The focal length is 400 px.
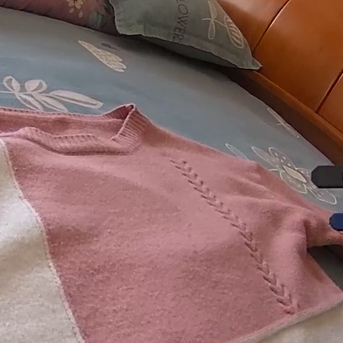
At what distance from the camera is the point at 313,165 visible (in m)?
0.778

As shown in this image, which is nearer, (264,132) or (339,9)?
(264,132)

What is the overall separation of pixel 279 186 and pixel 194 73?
1.659ft

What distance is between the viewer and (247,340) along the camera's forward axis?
0.227m

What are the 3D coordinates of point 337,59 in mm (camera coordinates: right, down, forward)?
(433, -301, 949)

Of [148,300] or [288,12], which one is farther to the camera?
[288,12]

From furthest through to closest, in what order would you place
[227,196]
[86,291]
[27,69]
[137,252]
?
[27,69], [227,196], [137,252], [86,291]

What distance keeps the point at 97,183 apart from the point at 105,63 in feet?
1.291

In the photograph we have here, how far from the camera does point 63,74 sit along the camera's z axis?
488 millimetres

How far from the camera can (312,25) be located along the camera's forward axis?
101.2 centimetres

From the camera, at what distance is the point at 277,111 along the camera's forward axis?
103.7 cm

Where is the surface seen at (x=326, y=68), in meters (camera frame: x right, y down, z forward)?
(0.405, -0.277, 0.963)

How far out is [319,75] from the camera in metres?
0.975

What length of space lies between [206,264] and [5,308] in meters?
0.143

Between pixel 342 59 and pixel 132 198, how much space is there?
2.823 feet

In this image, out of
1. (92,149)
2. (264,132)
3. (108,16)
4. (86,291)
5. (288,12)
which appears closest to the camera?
(86,291)

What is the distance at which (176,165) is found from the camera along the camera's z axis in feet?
1.294

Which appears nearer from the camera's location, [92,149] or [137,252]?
[137,252]

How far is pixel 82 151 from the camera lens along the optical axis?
0.331 metres

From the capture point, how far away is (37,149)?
28.4 centimetres

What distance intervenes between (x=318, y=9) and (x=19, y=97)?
0.935m

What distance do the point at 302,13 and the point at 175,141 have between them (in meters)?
0.822

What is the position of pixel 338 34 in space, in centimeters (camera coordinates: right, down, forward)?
(44.9, -37.7, 96.1)
